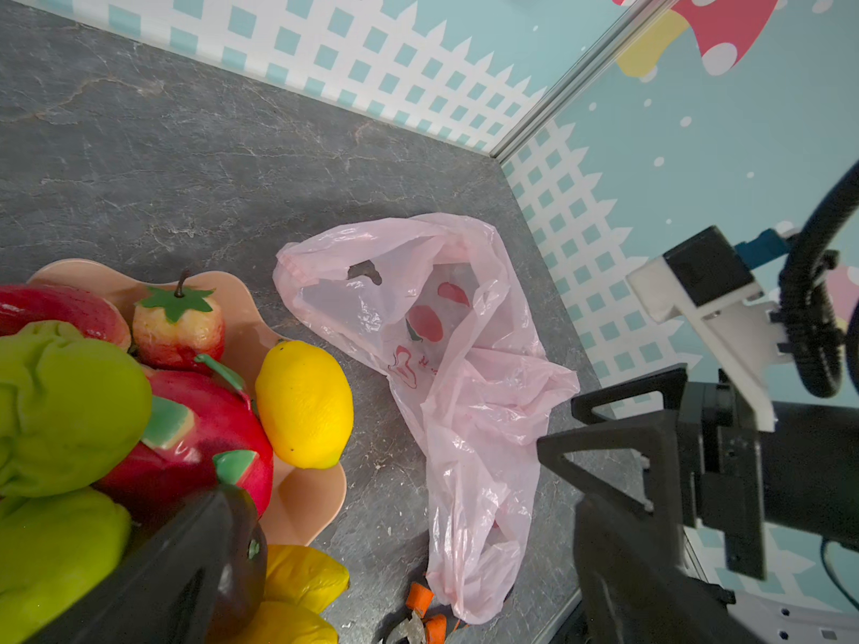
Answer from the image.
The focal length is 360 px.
Splitting the photo down the middle, which half would be wrong to throw away if the red apple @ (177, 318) is needed, left or right?
left
Which half of the picture would contain the red apple, left or right, after a flip that keeps the left and right edges where they are?
left
To get the lemon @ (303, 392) farther from the gripper, should someone slide it right or left in the camera image?
left
